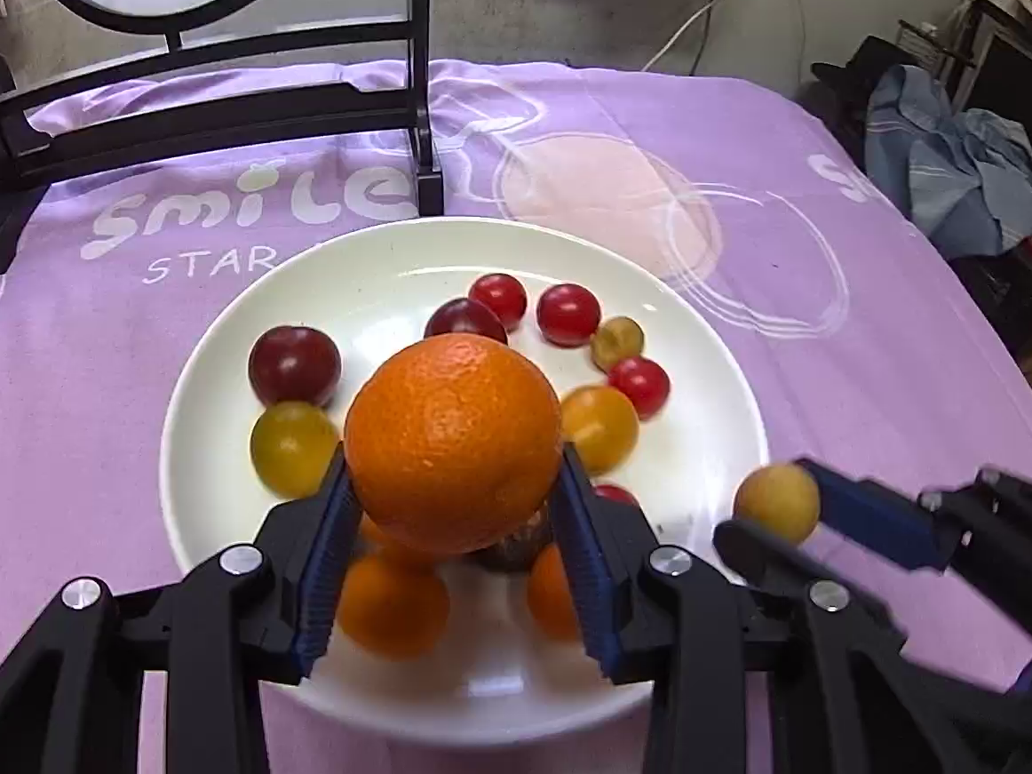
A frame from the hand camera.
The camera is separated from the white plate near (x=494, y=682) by 16.0 cm.
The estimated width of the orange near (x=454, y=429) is 4.2 cm.
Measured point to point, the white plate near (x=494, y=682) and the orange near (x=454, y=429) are 12.9 cm apart.
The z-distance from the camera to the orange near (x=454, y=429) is 9.0 cm.
